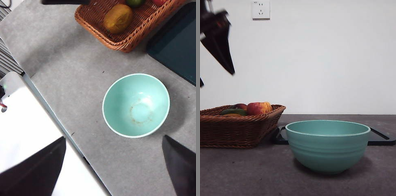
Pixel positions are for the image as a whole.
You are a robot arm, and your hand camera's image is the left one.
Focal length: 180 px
What about the bowl at (136, 105), within 10 cm of the jaw tips? True or false?
False
